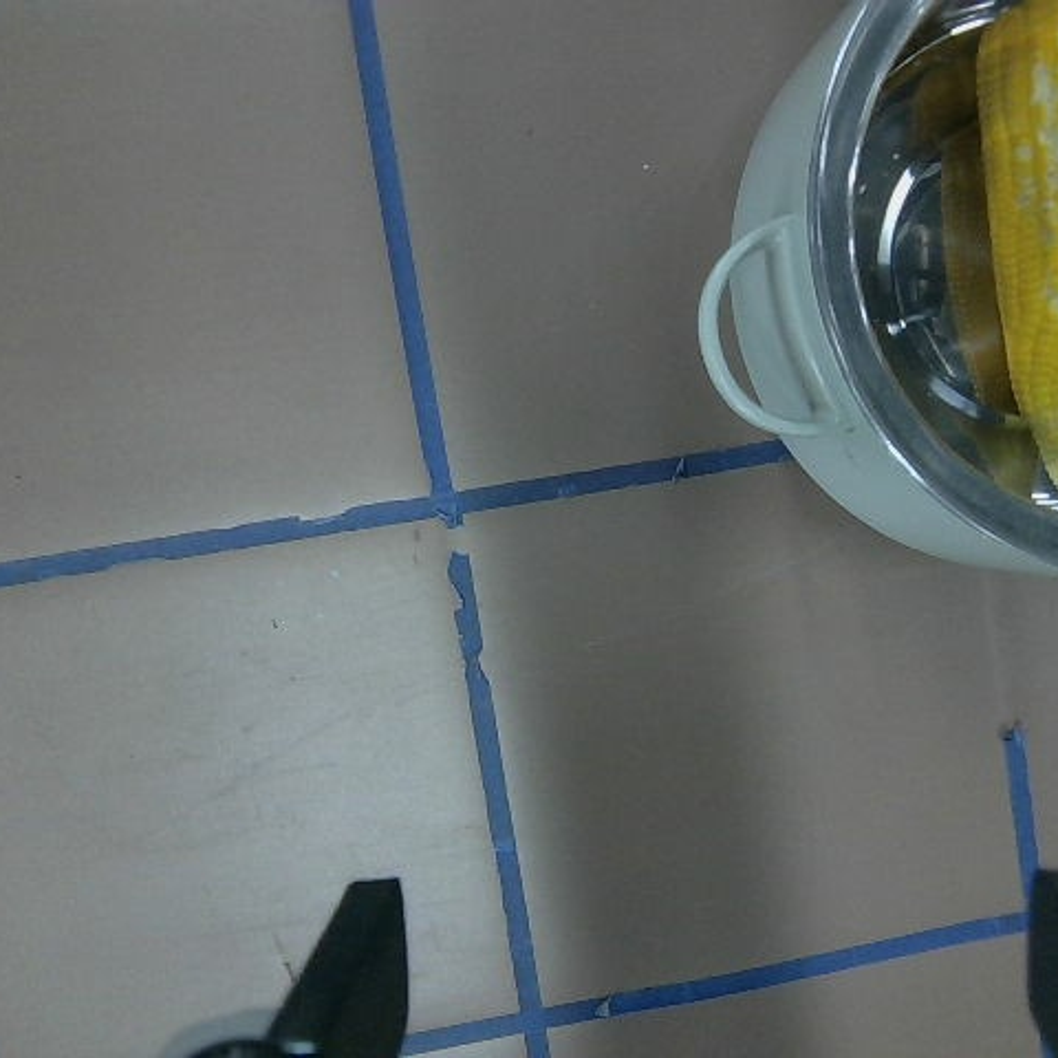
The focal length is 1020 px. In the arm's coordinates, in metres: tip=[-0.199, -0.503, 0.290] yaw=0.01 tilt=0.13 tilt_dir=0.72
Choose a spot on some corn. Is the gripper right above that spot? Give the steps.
Corn: at (1052, 67)
Spot straight below the gripper: (597, 645)
Offset right in the picture ≈ 0.158 m
Offset up in the picture ≈ 0.212 m
Picture right, in the arm's axes = (cos(yaw), sin(yaw)) = (cos(0.01), sin(0.01)) = (1.000, 0.010)
Picture up, in the arm's axes = (-sin(yaw), cos(yaw)) = (-0.010, 1.000)
Move = offset right · picture right + offset up · picture up = 0.158 · (1.000, 0.010) + 0.212 · (-0.010, 1.000) = (0.156, 0.214) m
New position = tip + move = (-0.199, -0.503) + (0.156, 0.214) = (-0.043, -0.289) m
Length of the move = √(0.156² + 0.214²) = 0.265 m
Lined up (within 0.02 m)? 0.265 ≥ 0.02, so no
